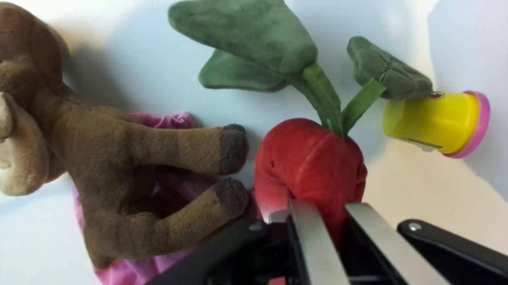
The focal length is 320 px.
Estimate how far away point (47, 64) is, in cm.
20.5
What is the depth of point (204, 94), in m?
0.258
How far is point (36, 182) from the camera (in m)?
0.200
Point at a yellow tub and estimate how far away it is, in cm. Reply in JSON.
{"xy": [433, 123], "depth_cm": 23.0}
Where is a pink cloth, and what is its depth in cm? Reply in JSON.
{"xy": [177, 119], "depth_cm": 25.4}
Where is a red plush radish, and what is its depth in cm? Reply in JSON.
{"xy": [318, 163], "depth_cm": 12.8}
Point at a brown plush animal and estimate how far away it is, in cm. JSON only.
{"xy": [103, 136], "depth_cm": 20.2}
